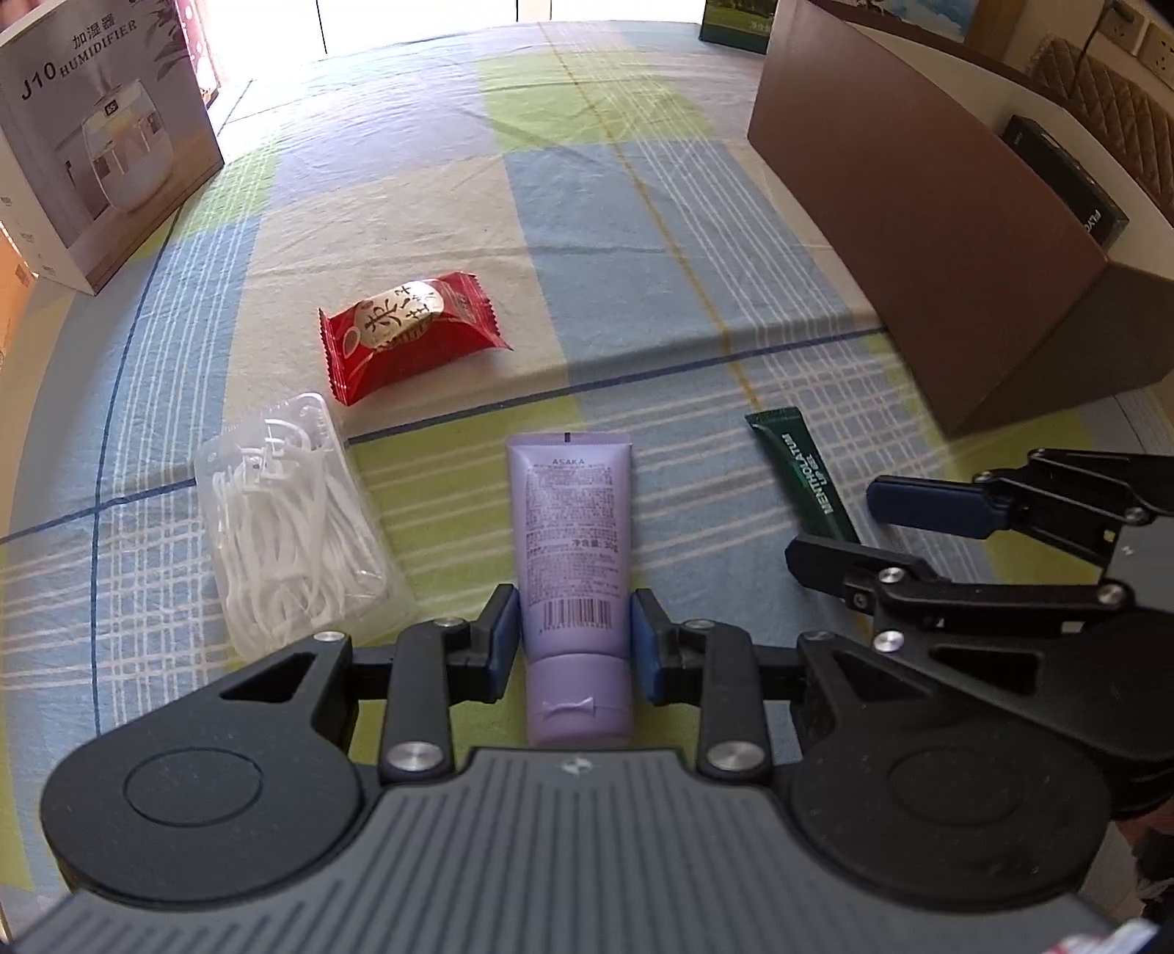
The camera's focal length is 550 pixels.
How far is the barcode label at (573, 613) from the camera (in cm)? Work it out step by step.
Actual span ≈ 1.8 cm
Opposite edges: (543, 614), (611, 612)
Span in pixels = √((611 − 543)² + (614 − 612)²) = 68 px
Depth = focal length × actual span / span in pixels = 550 × 1.8 / 68 = 14.6 cm
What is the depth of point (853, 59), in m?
0.19
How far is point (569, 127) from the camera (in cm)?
30.8
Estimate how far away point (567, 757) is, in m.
0.06
